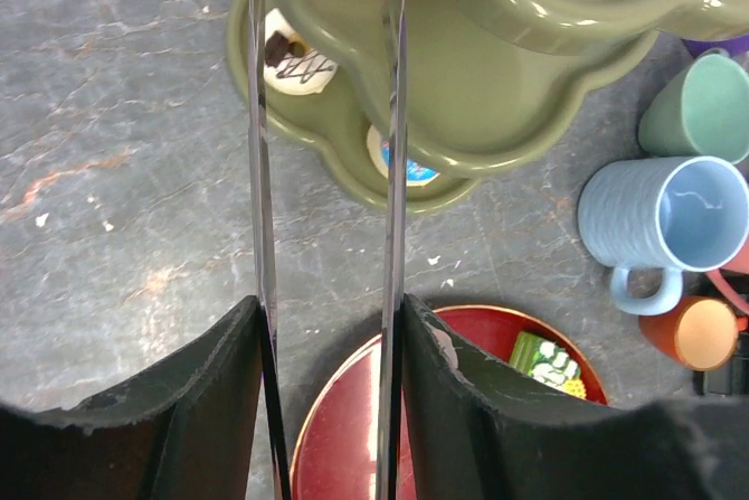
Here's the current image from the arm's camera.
Query: Trimming the picture strip by strip from its bottom, does the blue mug survive longer than the orange cup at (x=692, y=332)?
Result: yes
Query: In a sideways sweep starting at the far right edge of the camera view, does the gripper line up with the blue mug before or after its current spot?
Result: before
Query: Of the two upright gridlines in a rule-of-thirds overlay, which one, right or left, is closer to the orange cup?
Result: right
Query: In the camera image, does the blue mug fail to be on the gripper's right?
Result: no
